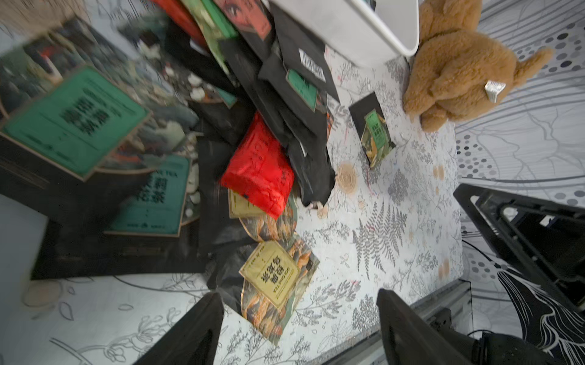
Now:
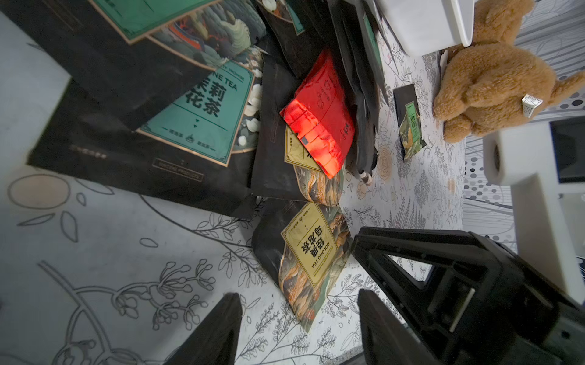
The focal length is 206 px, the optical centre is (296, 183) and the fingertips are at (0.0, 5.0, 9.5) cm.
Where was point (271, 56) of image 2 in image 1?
[205, 136]
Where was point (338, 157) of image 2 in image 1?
[280, 200]
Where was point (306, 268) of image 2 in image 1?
[268, 294]
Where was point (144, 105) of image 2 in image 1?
[103, 216]
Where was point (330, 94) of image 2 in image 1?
[262, 153]
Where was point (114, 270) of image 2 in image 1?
[102, 332]
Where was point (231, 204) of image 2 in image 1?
[187, 263]
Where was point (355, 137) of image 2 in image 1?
[295, 179]
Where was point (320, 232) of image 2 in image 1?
[278, 261]
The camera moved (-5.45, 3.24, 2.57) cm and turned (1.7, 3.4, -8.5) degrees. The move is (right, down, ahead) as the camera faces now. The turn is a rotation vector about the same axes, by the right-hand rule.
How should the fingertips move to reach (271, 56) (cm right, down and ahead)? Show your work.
Match in image 1: (205, 136)
Lens distortion: small
With the camera's turn undone = (205, 136) rotated by (-1.7, -3.4, 8.5) degrees = (199, 127)
Parallax in x = 199 - 271 = -72 px
Pixels from centre = 199 - 296 = -97 px
Depth = (focal length · move right - pixels from centre · move ahead) / parallax = (206 · (-5.45) - (-97) · 2.57) / (-72) = (-1122.7 - (-249.29)) / (-72) = -873.41 / (-72) = 12.1 cm
Right of the camera ≈ -1.5 cm
Down from the camera ≈ -7.0 cm
From the fingertips = (right, down, depth) - fingertips = (-1.5, -7.0, 12.1) - (0.0, 5.0, 9.5) = (-1.5, -12.0, 2.6) cm
Between the fingers? no
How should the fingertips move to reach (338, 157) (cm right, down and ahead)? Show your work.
Match in image 1: (280, 200)
Lens distortion: small
With the camera's turn undone = (280, 200) rotated by (-1.7, -3.4, 8.5) degrees = (265, 203)
Parallax in x = 265 - 338 = -73 px
Pixels from centre = 265 - 296 = -31 px
Depth = (focal length · move right - pixels from centre · move ahead) / parallax = (206 · (-5.45) - (-31) · 2.57) / (-73) = (-1122.7 - (-79.67)) / (-73) = -1043.03 / (-73) = 14.3 cm
Right of the camera = (x - centre x) · depth / focal length = (338 - 296) · 14.3 / 206 = 2.9 cm
Down from the camera = (y - centre y) · depth / focal length = (157 - 183) · 14.3 / 206 = -1.8 cm
From the fingertips = (right, down, depth) - fingertips = (2.9, -1.8, 14.3) - (0.0, 5.0, 9.5) = (2.9, -6.8, 4.8) cm
Between the fingers? no
